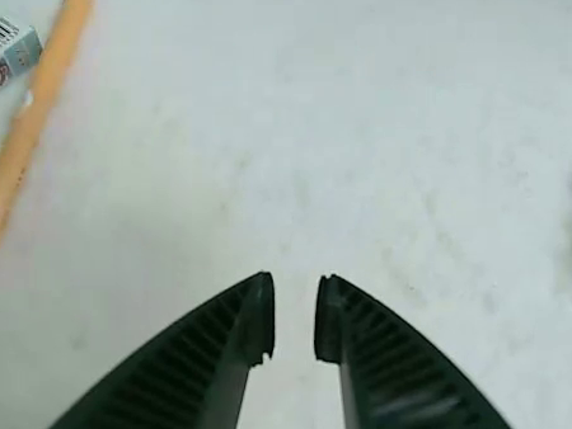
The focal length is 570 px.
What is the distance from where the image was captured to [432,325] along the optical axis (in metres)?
0.226

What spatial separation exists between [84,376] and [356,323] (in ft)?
0.415

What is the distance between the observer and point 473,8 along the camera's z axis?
0.302 metres

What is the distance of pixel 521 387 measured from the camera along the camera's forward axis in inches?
8.61

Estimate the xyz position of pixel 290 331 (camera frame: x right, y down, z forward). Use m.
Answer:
(0.002, 0.045, 0.219)

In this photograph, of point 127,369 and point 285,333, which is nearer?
point 127,369

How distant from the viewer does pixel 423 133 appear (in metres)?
0.264

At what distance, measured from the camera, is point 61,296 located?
0.712 feet

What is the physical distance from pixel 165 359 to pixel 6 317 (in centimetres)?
13.2

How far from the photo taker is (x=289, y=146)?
255 millimetres

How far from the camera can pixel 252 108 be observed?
0.860ft

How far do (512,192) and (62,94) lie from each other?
204mm

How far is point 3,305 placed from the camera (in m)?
0.214

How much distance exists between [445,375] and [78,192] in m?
0.180

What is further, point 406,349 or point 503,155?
point 503,155

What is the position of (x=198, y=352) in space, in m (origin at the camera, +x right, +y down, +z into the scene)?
(-0.016, 0.026, 0.109)

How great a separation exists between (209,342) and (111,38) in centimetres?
20.3

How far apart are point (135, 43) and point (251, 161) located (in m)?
0.082

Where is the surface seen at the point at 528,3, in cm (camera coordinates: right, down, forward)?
(13.2, -11.5, 30.7)

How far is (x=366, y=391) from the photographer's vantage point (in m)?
0.097

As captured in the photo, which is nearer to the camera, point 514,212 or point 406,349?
point 406,349
